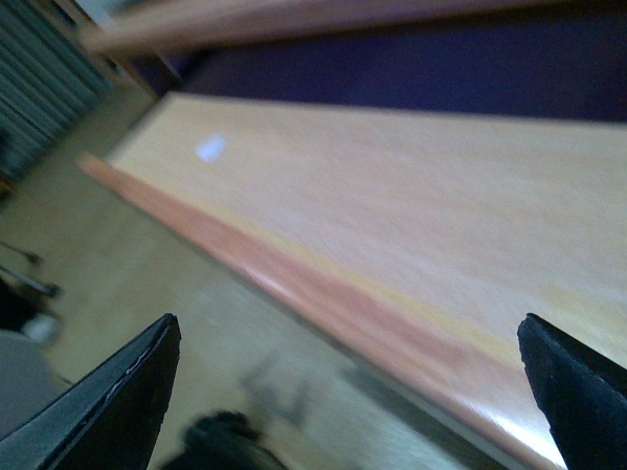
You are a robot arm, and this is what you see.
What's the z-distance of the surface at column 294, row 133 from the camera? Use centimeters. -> 29.8 centimeters from the camera.
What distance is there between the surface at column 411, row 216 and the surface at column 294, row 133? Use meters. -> I get 0.127 meters.
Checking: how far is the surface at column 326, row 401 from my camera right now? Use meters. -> 1.131 meters from the camera.
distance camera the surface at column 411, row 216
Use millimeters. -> It's about 207 millimeters away.
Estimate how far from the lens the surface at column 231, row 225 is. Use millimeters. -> Somewhere near 263 millimeters.
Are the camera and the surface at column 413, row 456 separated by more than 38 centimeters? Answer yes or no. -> yes
